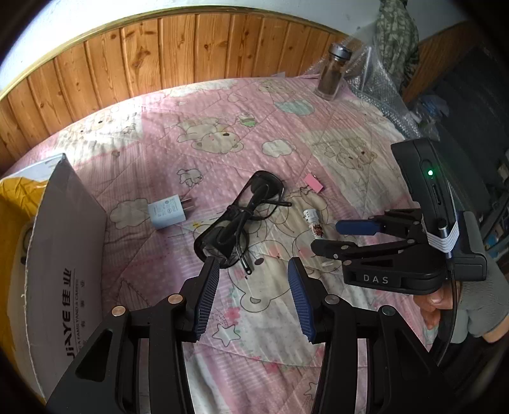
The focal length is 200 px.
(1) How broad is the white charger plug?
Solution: 35 millimeters.
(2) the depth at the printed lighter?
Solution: 257 millimeters.
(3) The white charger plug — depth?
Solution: 220 millimeters.
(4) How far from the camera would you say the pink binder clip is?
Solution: 294 millimeters.
